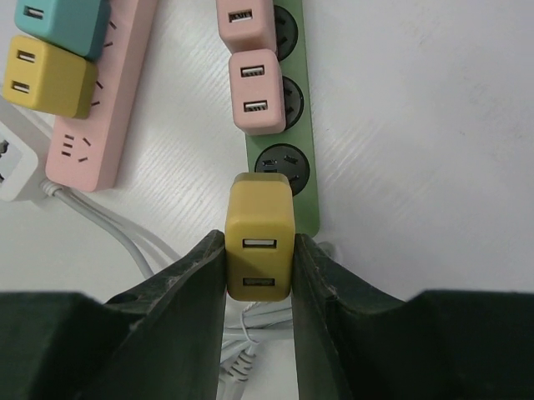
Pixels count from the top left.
**In a Cartesian frame with y pointing up over the image, would subtracting the y of the yellow USB plug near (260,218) from the y of the pink power strip near (86,146) give a positive or negative number?**
positive

**If the pink power strip near (86,146) tows the yellow USB plug behind it, which way is the pair heading in the image, left or right?**
left

**With fake shallow focus locked on the nearest part of the scene, which of the pink power strip near (86,146) or the yellow USB plug would look softer?**
the pink power strip

**Counting the yellow USB plug and the pink power strip near (86,146), how many lie further right in the image than the pink power strip near (86,146): none or one?**
one

